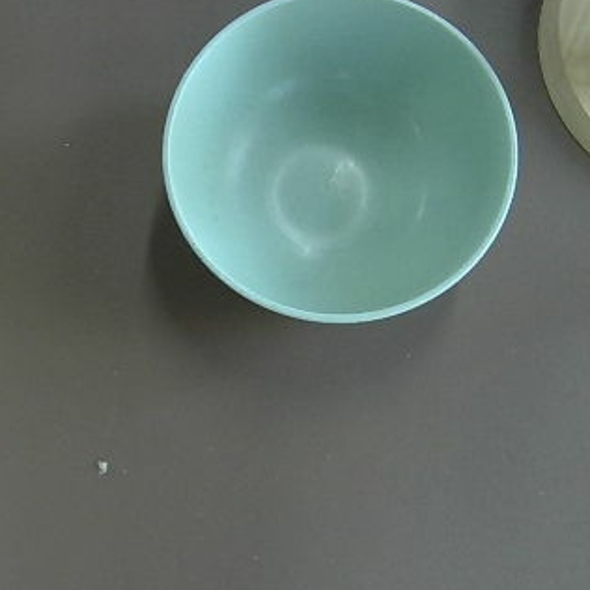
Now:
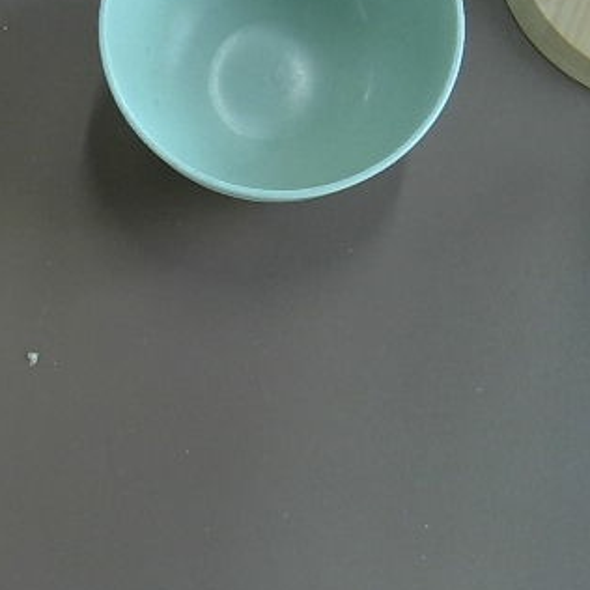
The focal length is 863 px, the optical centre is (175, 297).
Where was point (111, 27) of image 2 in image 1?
[174, 157]
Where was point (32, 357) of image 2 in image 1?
[102, 466]
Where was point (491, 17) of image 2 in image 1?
[539, 120]
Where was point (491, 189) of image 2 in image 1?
[546, 292]
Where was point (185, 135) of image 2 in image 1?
[246, 251]
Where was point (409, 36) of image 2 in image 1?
[462, 153]
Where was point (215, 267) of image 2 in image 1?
[277, 374]
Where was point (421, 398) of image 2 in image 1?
[484, 501]
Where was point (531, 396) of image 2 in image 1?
out of view
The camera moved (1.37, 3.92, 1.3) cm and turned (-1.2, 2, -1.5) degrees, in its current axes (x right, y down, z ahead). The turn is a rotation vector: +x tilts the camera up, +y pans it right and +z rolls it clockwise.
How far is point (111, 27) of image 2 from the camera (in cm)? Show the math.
Same point in image 1: (174, 157)
Lens distortion: small
With the camera's turn undone = (174, 157) rotated by (1.2, -2, 1.5) degrees = (148, 138)
Disparity in y = 138 - 27 = 111 px
Pixels from centre = 138 - 297 = -159 px
Depth = (focal length * move down - pixels from centre * move ahead) / disparity = (863 * 3.92 - (-159) * 1.3) / 111 = (3382.96 - (-206.7)) / 111 = 3589.66 / 111 = 32.3 cm
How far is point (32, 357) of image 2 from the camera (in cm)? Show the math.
Same point in image 1: (102, 466)
Lens distortion: small
With the camera's turn undone = (102, 466) rotated by (1.2, -2, 1.5) degrees = (68, 446)
Disparity in y = 446 - 357 = 89 px
Pixels from centre = 446 - 297 = 149 px
Depth = (focal length * move down - pixels from centre * move ahead) / disparity = (863 * 3.92 - 149 * 1.3) / 89 = (3382.96 - 193.7) / 89 = 3189.26 / 89 = 35.8 cm
